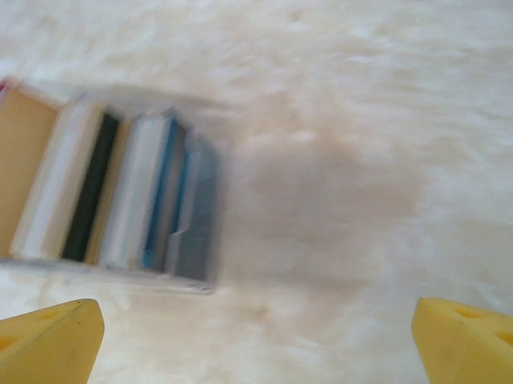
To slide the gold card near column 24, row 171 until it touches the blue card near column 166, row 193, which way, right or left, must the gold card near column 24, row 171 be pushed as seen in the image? Right.
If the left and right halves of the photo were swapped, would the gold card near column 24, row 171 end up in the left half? No.
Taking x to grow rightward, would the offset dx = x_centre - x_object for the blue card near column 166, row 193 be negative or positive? Positive.
